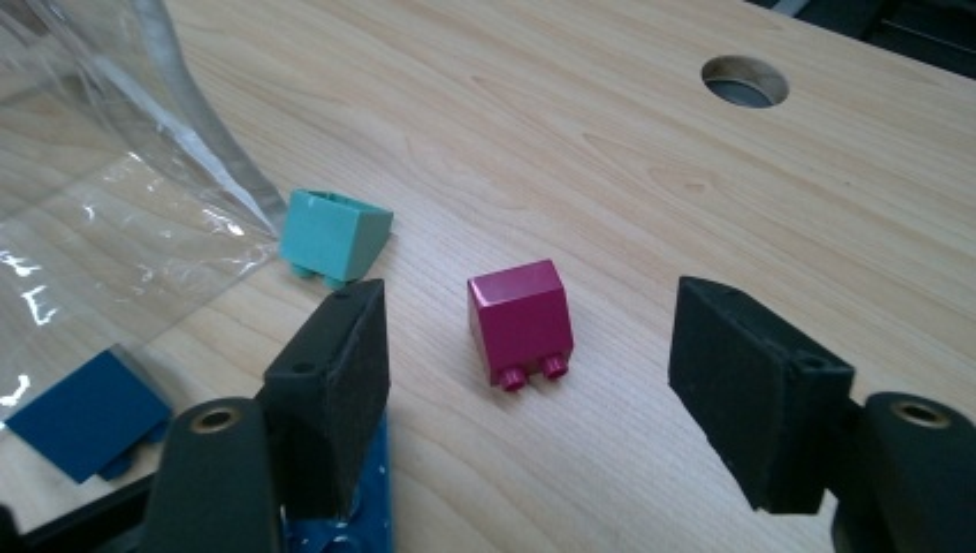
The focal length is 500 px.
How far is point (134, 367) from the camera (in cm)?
17.1
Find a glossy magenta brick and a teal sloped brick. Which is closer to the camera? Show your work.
Glossy magenta brick: pixel (523, 319), depth ~ 17.2 cm
Teal sloped brick: pixel (334, 238), depth ~ 19.5 cm
Comparison: 17.2 < 19.5
Closer to the camera: glossy magenta brick
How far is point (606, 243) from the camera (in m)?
0.224
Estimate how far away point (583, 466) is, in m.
0.171
